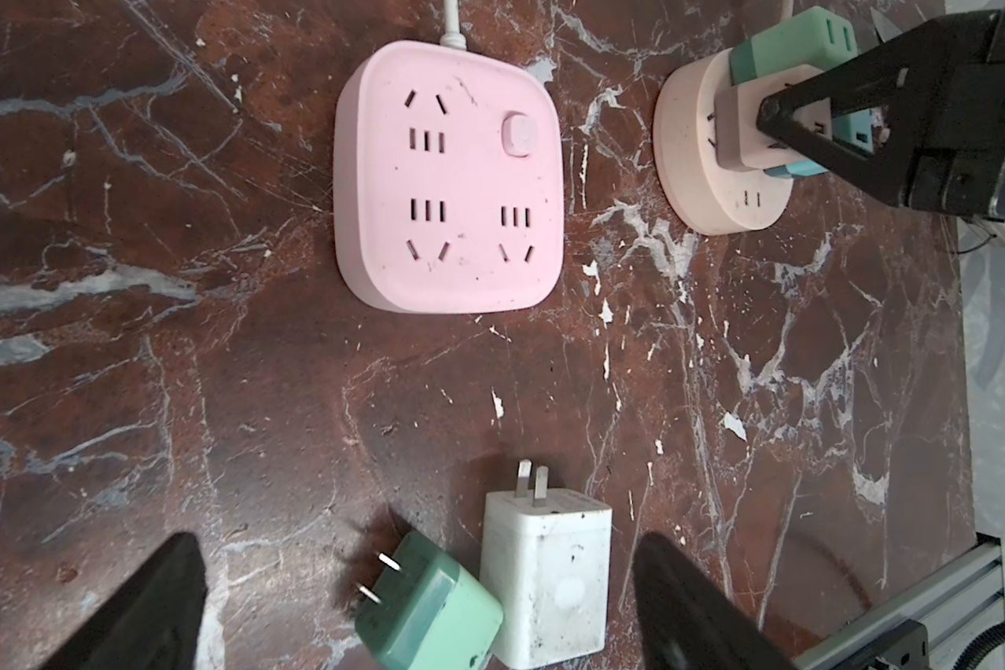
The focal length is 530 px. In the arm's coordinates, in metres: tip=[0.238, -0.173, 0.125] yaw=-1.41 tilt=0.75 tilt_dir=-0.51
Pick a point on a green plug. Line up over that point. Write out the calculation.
Green plug: at (430, 618)
Where the gripper would land: (259, 441)
Error right in the picture ≈ 0.058 m
Error up in the picture ≈ -0.062 m
Picture right, in the arm's axes = (cos(yaw), sin(yaw)) = (cos(-1.41), sin(-1.41)) = (0.160, -0.987)
Picture up, in the arm's axes = (-sin(yaw), cos(yaw)) = (0.987, 0.160)
Move = error right × picture right + error up × picture up = 0.058 × (0.160, -0.987) + (-0.062) × (0.987, 0.160) = (-0.052, -0.067) m
New position = tip + move = (0.238, -0.173) + (-0.052, -0.067) = (0.186, -0.240) m
Length of the move = √((-0.052)² + (-0.067)²) = 0.085 m
Lined up to begin with (within 0.02 m)? 0.085 ≥ 0.02, so no
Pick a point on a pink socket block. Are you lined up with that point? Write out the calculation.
Pink socket block: at (446, 130)
Where the gripper would land: (259, 441)
Error right in the picture ≈ 0.061 m
Error up in the picture ≈ 0.110 m
Picture right, in the arm's axes = (cos(yaw), sin(yaw)) = (cos(-1.41), sin(-1.41)) = (0.160, -0.987)
Picture up, in the arm's axes = (-sin(yaw), cos(yaw)) = (0.987, 0.160)
Move = error right × picture right + error up × picture up = 0.061 × (0.160, -0.987) + 0.110 × (0.987, 0.160) = (0.118, -0.043) m
New position = tip + move = (0.238, -0.173) + (0.118, -0.043) = (0.356, -0.216) m
Length of the move = √(0.118² + (-0.043)²) = 0.126 m
Lined up (within 0.02 m)? 0.126 ≥ 0.02, so no
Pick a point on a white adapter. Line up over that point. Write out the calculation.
White adapter: at (546, 543)
Where the gripper would land: (259, 441)
Error right in the picture ≈ 0.110 m
Error up in the picture ≈ -0.046 m
Picture right, in the arm's axes = (cos(yaw), sin(yaw)) = (cos(-1.41), sin(-1.41)) = (0.160, -0.987)
Picture up, in the arm's axes = (-sin(yaw), cos(yaw)) = (0.987, 0.160)
Move = error right × picture right + error up × picture up = 0.110 × (0.160, -0.987) + (-0.046) × (0.987, 0.160) = (-0.028, -0.116) m
New position = tip + move = (0.238, -0.173) + (-0.028, -0.116) = (0.210, -0.289) m
Length of the move = √((-0.028)² + (-0.116)²) = 0.119 m
Lined up to begin with (within 0.02 m)? 0.119 ≥ 0.02, so no
